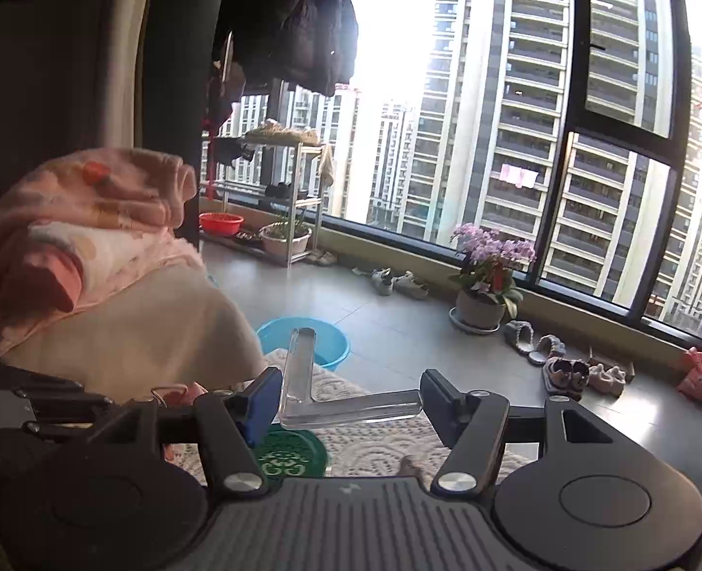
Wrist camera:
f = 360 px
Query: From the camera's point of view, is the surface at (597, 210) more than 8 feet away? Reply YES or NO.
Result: NO
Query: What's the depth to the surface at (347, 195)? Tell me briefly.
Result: It's about 7.9 feet away.
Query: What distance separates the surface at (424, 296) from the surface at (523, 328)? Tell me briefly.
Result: ~2.0 feet
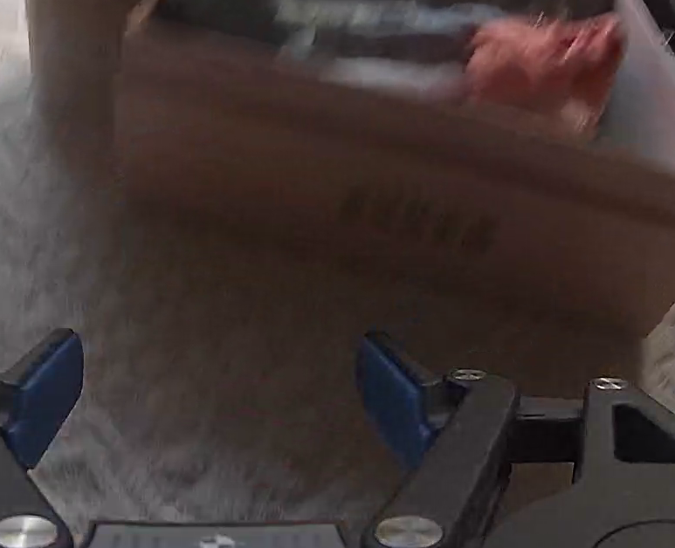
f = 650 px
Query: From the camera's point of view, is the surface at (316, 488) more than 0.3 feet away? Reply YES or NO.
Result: YES
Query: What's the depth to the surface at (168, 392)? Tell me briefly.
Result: It's about 0.6 feet away.
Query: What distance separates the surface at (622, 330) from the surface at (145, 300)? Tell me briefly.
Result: ~0.6 feet
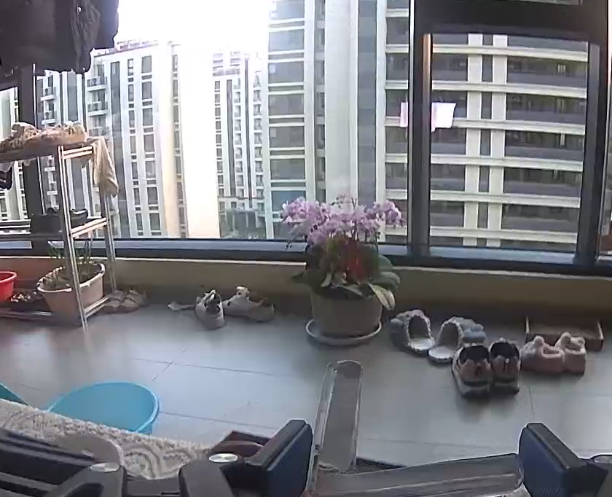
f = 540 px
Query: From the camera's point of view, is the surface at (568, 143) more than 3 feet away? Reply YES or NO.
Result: YES
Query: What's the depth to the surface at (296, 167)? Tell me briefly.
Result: It's about 7.5 feet away.
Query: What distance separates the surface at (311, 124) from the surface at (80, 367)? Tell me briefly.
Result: ~4.3 feet
